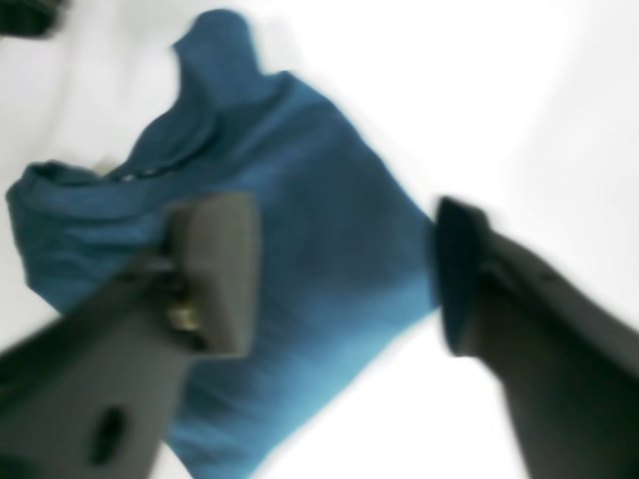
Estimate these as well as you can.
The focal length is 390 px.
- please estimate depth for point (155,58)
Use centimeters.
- 31.9 cm
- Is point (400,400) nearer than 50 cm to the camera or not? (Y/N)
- Y
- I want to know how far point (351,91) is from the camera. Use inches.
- 11.2 in
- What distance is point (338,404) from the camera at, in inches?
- 10.1 in
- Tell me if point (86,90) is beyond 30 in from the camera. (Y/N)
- N
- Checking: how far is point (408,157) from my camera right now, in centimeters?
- 27.1 cm
